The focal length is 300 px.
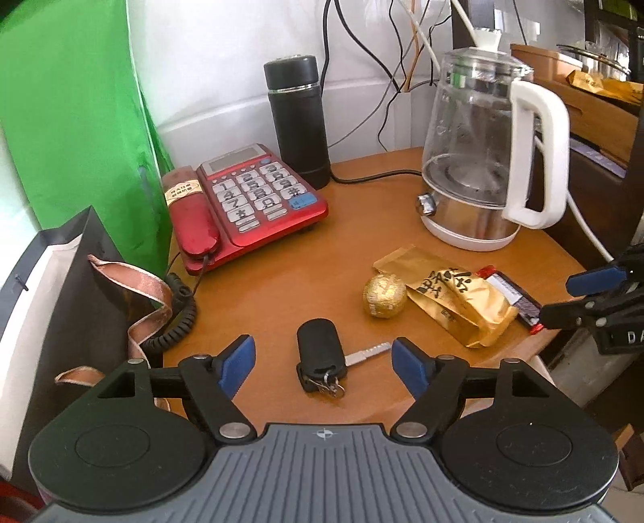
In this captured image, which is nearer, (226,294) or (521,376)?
(521,376)

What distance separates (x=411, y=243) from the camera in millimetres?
330

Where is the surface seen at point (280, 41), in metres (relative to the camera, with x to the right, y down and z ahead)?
(-0.070, -0.365, 0.369)

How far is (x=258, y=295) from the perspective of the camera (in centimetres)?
29.8

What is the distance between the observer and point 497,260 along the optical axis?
294mm

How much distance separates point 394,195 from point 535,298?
0.782 feet

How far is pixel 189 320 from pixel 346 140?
0.41 meters

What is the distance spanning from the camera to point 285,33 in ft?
1.19

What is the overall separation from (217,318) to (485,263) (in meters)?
0.29

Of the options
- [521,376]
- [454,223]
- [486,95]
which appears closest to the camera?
[521,376]

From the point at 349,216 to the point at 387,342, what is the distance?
19.4 centimetres

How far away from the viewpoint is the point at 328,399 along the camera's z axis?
21.3 cm

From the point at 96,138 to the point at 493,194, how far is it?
1.660 feet

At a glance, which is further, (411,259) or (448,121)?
(411,259)

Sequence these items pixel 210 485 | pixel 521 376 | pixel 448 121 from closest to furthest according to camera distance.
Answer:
pixel 210 485
pixel 521 376
pixel 448 121

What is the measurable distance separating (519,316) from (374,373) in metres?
0.15

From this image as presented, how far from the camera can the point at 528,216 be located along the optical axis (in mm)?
231

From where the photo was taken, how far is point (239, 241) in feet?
1.02

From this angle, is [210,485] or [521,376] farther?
[521,376]

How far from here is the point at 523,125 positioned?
196 millimetres

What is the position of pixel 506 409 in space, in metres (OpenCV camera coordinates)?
(0.047, 0.035, 0.060)

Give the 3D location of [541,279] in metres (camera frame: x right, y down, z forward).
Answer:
(0.240, 0.010, 0.267)

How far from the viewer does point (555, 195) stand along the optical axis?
0.632 ft
